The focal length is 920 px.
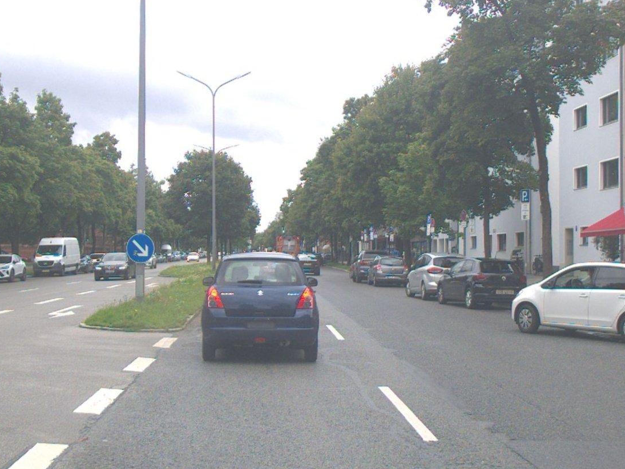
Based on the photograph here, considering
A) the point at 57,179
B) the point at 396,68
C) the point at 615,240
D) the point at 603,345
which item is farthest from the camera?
the point at 57,179

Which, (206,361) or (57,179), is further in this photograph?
(57,179)

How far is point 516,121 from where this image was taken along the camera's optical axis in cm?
2900

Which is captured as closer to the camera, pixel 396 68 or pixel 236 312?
pixel 236 312

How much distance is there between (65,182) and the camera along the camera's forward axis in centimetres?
6985

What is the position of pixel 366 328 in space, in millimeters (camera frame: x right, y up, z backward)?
(1093, -1843, -18914)

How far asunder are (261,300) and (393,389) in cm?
273

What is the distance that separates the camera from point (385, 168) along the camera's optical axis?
52359mm

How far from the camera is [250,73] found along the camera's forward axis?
49.3m

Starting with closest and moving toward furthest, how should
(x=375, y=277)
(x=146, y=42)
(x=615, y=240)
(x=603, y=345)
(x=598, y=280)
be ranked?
(x=603, y=345)
(x=598, y=280)
(x=146, y=42)
(x=615, y=240)
(x=375, y=277)

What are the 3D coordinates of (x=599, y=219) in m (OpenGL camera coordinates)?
(13.80, 0.70, -44.70)

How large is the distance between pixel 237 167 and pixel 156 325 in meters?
54.1

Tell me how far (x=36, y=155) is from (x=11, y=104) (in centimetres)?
335

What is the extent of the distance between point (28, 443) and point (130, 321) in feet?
33.2

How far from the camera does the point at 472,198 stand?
113 feet

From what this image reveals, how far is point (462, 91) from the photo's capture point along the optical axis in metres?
27.4

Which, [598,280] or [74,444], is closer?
[74,444]

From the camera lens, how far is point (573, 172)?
4813 centimetres

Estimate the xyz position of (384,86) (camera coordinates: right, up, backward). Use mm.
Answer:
(4155, 8179, -53697)

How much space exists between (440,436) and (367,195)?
1800 inches

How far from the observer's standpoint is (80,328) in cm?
1744

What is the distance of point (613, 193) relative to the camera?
43.0 m

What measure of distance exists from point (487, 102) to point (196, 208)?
44609 millimetres
